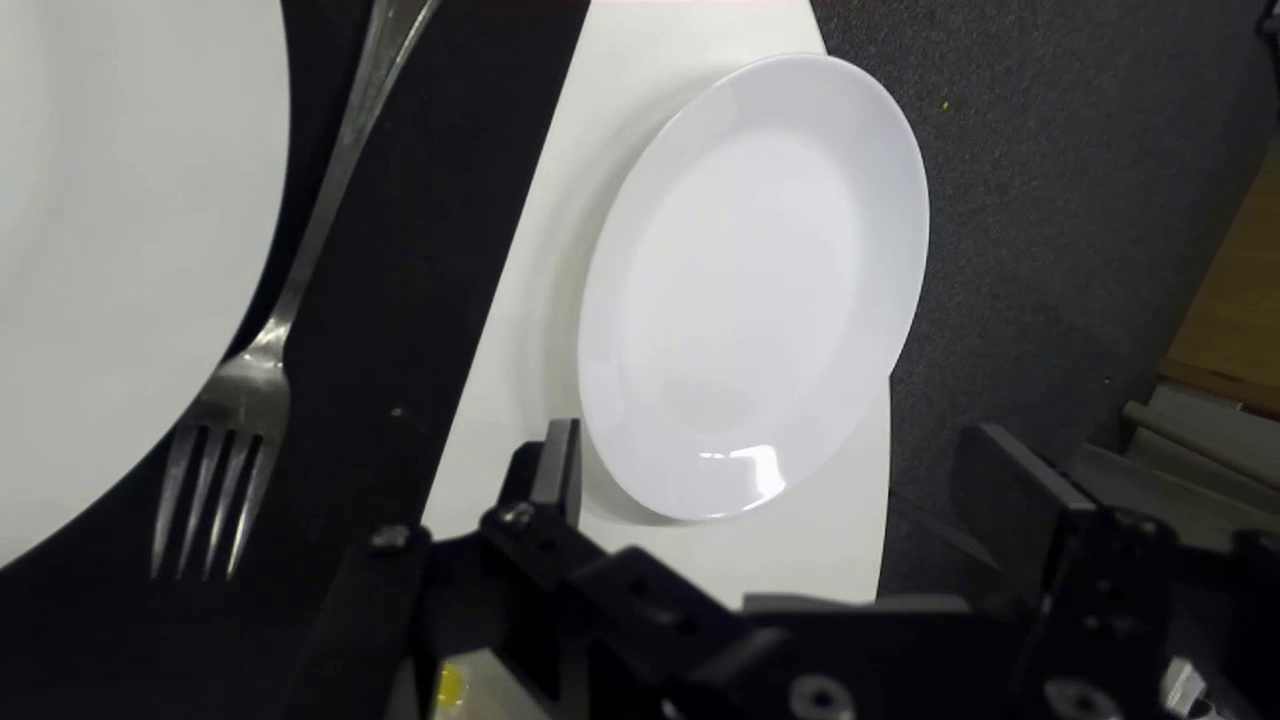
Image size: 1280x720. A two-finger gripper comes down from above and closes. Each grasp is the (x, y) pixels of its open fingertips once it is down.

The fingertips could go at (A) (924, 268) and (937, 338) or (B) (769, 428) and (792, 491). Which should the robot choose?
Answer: B

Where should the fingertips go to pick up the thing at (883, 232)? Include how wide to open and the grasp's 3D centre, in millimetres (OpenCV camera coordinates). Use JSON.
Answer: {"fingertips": [[758, 522], [777, 415]], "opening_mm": 60, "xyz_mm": [68, 55, 337]}

